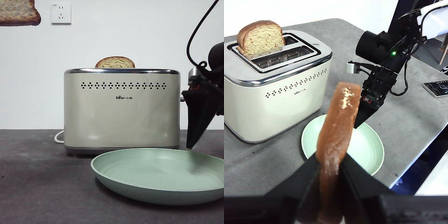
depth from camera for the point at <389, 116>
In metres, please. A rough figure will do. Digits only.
0.65
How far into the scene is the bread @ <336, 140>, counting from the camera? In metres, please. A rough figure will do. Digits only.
0.11
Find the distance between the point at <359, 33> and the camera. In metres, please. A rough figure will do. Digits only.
1.09
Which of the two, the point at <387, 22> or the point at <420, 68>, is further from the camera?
point at <387, 22>
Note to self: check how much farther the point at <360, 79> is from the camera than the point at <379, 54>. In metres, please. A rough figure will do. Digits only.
0.34
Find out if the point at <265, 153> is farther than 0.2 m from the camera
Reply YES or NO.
YES
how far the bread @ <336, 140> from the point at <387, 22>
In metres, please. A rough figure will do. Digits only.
1.74
